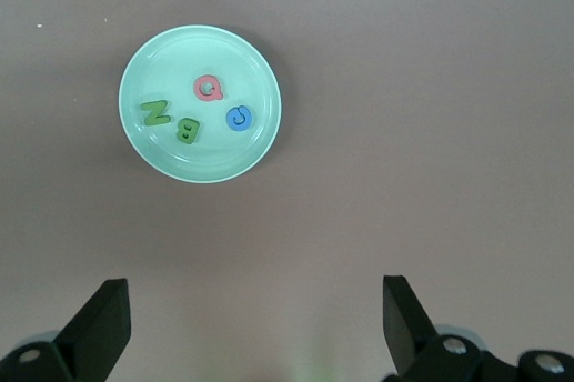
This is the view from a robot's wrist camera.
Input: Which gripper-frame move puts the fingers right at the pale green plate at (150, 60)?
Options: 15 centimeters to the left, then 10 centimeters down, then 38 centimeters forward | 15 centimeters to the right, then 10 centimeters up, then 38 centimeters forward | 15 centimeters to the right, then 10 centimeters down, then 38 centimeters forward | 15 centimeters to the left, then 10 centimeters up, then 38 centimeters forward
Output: 15 centimeters to the left, then 10 centimeters up, then 38 centimeters forward
